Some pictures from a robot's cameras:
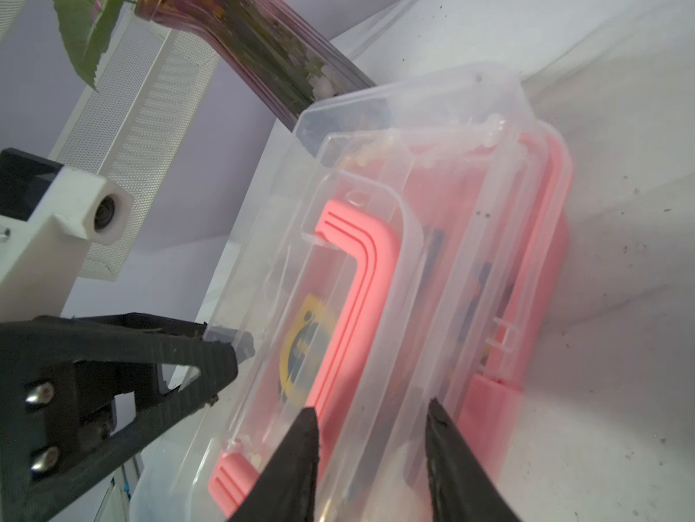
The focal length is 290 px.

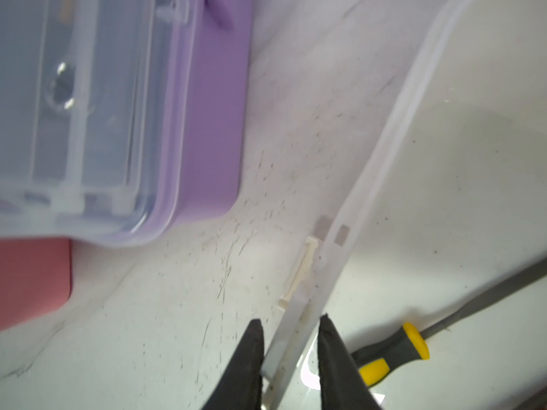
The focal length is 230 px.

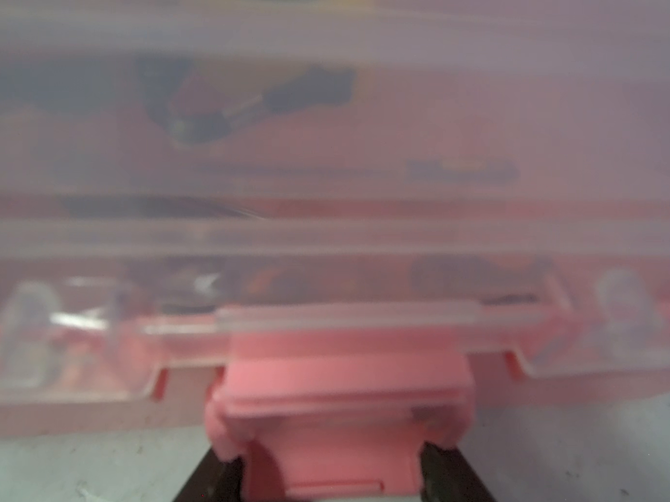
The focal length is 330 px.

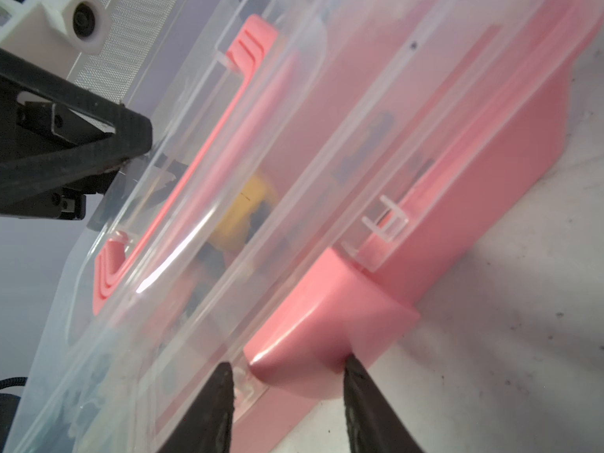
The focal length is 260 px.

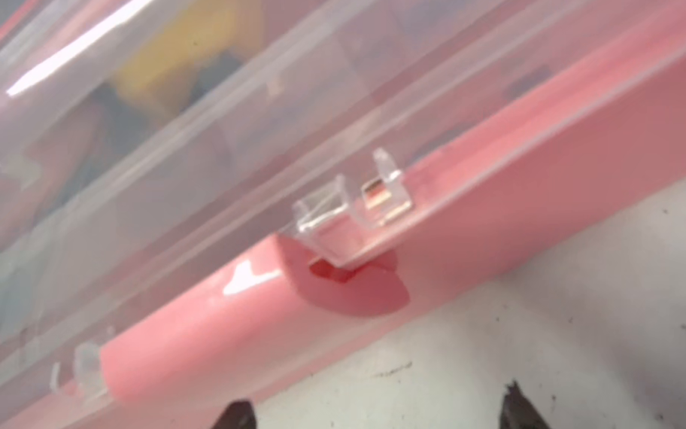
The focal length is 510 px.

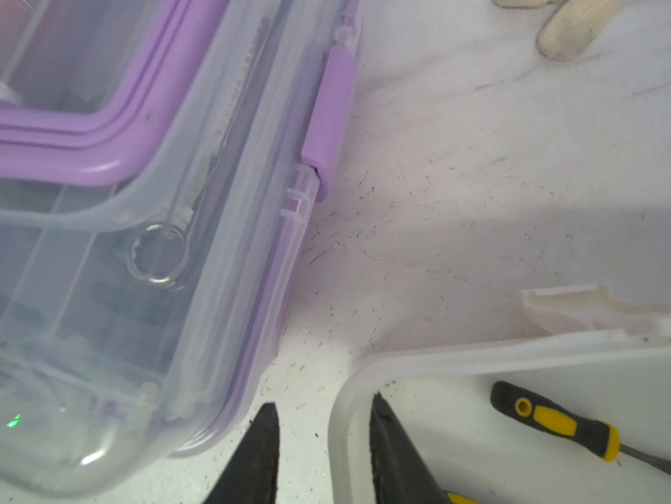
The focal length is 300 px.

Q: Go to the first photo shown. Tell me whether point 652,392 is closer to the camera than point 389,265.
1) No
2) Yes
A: 1
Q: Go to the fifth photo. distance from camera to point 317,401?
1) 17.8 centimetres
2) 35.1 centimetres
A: 1
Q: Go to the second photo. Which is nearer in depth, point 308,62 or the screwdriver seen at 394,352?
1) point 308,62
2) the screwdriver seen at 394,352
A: 2
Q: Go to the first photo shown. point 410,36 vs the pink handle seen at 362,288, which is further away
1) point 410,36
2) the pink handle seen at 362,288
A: 1
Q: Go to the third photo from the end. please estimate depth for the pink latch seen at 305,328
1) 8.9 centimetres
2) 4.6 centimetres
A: 1
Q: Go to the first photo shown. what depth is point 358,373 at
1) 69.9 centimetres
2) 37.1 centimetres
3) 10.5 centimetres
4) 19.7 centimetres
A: 3
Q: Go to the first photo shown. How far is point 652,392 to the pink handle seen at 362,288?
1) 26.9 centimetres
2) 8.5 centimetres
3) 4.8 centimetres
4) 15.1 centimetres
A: 4
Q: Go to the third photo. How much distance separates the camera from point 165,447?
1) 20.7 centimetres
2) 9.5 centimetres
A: 2
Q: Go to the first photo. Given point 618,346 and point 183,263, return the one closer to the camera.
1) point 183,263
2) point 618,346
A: 2
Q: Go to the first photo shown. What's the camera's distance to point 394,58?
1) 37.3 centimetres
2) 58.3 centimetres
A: 1
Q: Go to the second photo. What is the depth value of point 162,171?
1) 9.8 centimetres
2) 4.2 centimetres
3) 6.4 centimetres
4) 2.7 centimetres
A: 1
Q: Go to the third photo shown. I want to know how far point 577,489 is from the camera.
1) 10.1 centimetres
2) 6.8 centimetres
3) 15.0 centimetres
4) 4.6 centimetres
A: 1
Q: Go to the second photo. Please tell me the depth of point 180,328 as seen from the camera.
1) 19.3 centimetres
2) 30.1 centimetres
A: 1
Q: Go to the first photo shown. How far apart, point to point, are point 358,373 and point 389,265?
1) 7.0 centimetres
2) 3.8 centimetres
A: 2
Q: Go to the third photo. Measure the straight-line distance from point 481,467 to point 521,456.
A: 1.4 centimetres.
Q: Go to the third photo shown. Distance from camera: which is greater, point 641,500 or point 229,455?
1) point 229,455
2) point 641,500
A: 2
